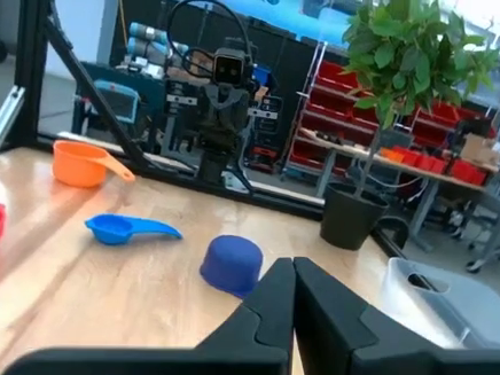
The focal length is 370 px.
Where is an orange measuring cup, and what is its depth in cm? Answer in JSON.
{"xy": [83, 161], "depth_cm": 55.9}
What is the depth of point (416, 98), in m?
0.53
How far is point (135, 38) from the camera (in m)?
2.36
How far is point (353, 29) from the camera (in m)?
0.56
